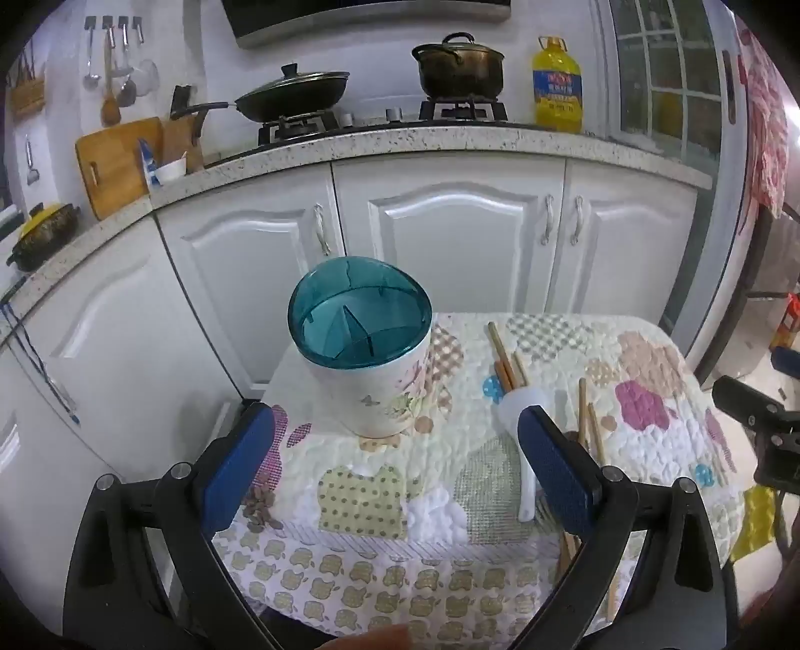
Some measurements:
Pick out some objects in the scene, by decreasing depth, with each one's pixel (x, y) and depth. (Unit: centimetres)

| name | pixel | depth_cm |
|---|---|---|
| gas stove | [438, 112] | 66.1 |
| white bowl | [171, 171] | 64.9 |
| black pan | [295, 94] | 55.3 |
| wooden chopstick | [597, 443] | 24.5 |

